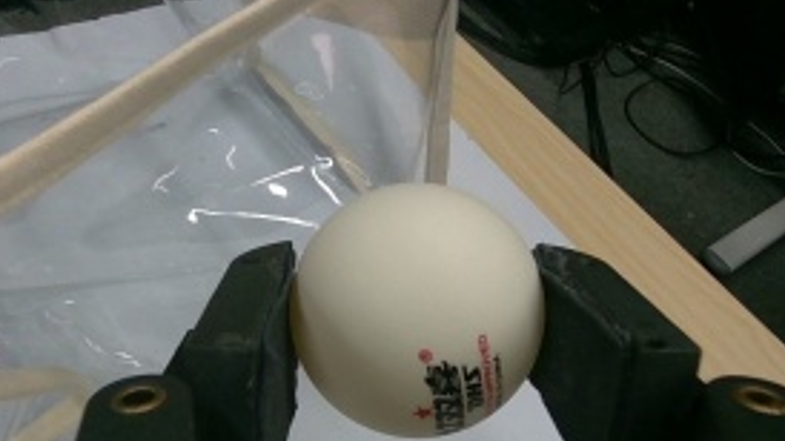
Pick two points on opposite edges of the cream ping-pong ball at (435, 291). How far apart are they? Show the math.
True size ≈ 3.6 cm
Edges: (328, 399), (506, 221)
Apparent size = √((506 − 328)² + (399 − 221)²) = 252 px
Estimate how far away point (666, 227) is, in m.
1.355
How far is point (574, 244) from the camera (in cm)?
42.2
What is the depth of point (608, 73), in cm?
163.7
